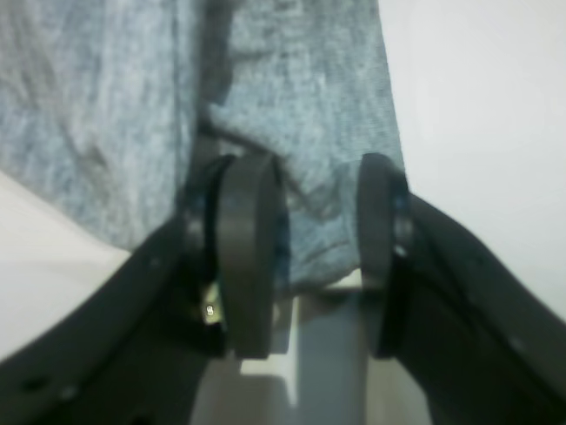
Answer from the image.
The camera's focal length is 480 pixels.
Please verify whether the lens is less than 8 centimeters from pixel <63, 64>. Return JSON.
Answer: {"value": false}
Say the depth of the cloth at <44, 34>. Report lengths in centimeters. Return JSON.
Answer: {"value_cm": 11.0}
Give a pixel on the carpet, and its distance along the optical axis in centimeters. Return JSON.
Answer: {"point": null, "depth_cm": null}
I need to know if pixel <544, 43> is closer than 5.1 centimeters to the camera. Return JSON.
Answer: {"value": false}
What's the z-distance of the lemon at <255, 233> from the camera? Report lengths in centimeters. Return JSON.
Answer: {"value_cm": null}
